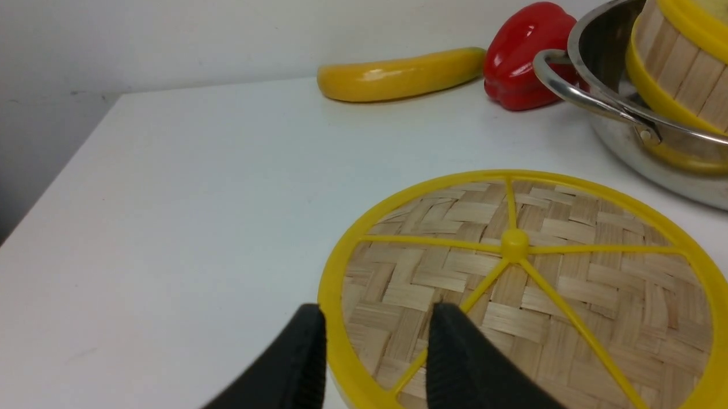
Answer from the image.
Depth order question: does the spot at column 127, row 192 come after the lid seen at column 542, row 286 going away from the camera? (yes/no) Answer: Yes
Which one is more distant from the lens: the spot at column 555, row 166 or the spot at column 403, row 282? Answer: The spot at column 555, row 166
Report the depth value at the spot at column 463, row 362. Answer: 8.8 cm
